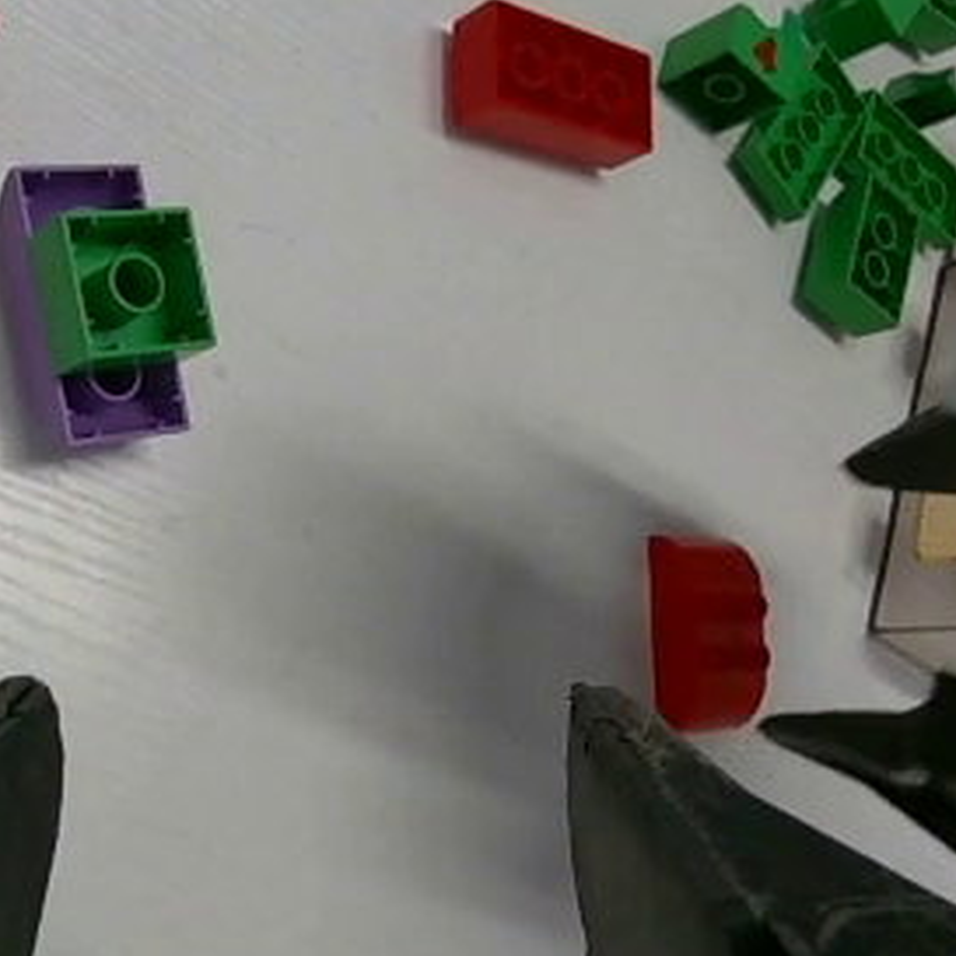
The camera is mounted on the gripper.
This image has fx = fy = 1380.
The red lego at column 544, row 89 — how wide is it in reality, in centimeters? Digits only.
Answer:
3.8
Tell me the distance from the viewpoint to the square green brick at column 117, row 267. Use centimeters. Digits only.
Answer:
30.0
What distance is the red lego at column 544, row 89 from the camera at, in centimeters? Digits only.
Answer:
39.8
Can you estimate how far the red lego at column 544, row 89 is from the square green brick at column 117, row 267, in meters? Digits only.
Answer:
0.162
